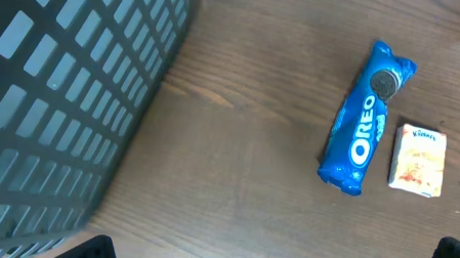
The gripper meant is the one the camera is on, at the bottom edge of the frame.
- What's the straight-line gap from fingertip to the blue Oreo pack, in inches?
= 12.3
